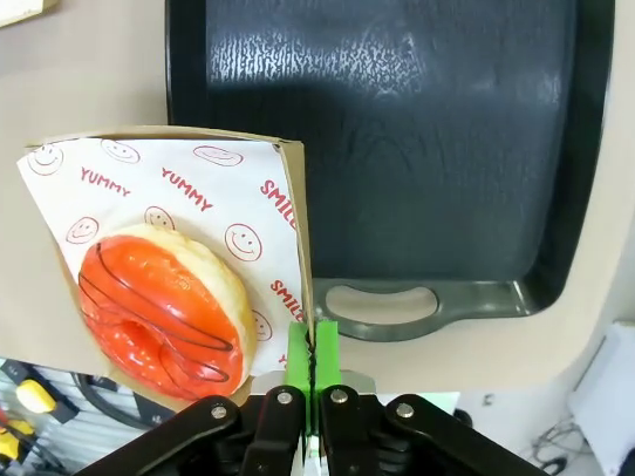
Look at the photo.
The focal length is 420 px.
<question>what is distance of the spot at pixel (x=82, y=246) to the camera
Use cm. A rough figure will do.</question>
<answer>15 cm</answer>
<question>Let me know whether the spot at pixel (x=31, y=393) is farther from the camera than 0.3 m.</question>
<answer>yes</answer>
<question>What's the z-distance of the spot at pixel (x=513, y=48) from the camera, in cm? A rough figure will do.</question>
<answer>24 cm</answer>
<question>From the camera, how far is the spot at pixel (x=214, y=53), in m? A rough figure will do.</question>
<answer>0.24 m</answer>
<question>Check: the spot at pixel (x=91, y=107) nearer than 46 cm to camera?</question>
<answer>yes</answer>
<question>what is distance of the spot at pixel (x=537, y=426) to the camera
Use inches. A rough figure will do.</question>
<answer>67 in</answer>
